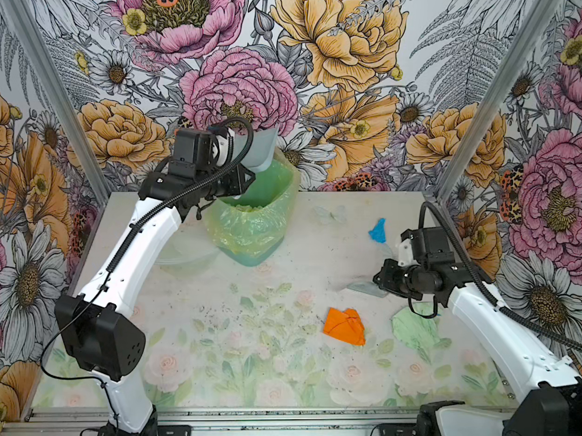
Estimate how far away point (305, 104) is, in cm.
101.2
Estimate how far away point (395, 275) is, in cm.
74.9
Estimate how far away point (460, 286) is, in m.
0.56
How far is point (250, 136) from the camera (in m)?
0.60
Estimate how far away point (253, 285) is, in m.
1.00
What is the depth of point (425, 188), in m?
1.28
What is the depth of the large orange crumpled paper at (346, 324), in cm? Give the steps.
True span ≈ 9.3 cm
Edge pixels: (342, 341), (351, 308)
Apparent span = sqrt((351 - 342)^2 + (341 - 308)^2) = 34 px
Focal length ≈ 350 px
Distance = focal length * true span / apparent span = 350 * 9.3 / 34 = 95.7 cm
